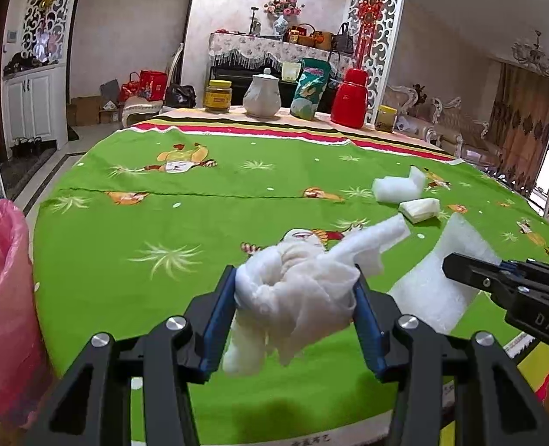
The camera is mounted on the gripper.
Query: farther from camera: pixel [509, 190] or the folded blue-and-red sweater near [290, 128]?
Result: I'd need a view that shows the folded blue-and-red sweater, and this one doesn't.
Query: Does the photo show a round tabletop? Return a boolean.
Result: true
